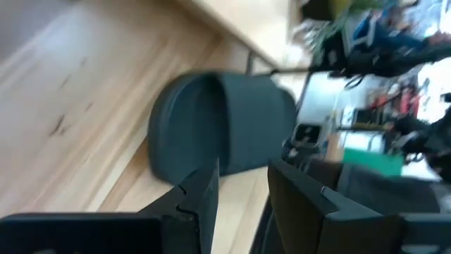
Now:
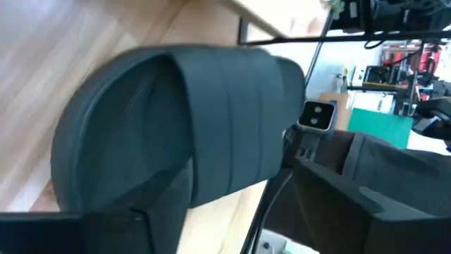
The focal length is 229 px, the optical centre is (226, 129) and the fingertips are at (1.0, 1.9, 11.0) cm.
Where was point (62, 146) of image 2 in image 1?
[155, 129]
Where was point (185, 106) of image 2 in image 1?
[224, 111]
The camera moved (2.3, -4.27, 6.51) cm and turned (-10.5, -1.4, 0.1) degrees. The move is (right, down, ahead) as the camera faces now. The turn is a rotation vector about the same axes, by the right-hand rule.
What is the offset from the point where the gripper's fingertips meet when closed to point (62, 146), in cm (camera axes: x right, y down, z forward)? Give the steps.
Same point in image 1: (155, 129)
Lens distortion: small
With the camera's turn undone = (155, 129) rotated by (10.5, 1.4, -0.1) degrees = (160, 87)
Shift in x = 160 - 62 = 98 px
Pixels from centre = 160 - 226 = -66 px
Depth = (focal length × move right - pixels from centre × move ahead) / shift = (229 × 2.3 - (-66) × 6.51) / 98 = (526.7 - (-429.66)) / 98 = 956.36 / 98 = 9.8 cm
Right of the camera = (x - centre x) × depth / focal length = (62 - 226) × 9.8 / 229 = -7.0 cm
Down from the camera = (y - centre y) × depth / focal length = (146 - 129) × 9.8 / 229 = 0.7 cm
Offset = (right, down, depth) - fingertips = (-7.0, 0.7, 9.8) - (1.0, 1.9, 11.0) = (-8.0, -1.2, -1.2) cm
Between the fingers? no
